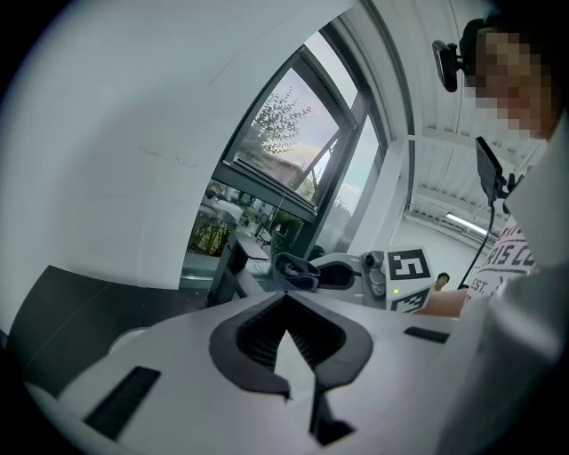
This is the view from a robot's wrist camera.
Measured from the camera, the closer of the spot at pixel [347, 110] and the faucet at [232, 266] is the faucet at [232, 266].
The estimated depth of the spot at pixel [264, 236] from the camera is 36 inches.
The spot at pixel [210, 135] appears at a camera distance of 8 inches.
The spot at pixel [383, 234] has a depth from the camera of 81 inches.
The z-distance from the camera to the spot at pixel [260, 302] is 3 inches.
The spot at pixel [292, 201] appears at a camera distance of 30 inches.
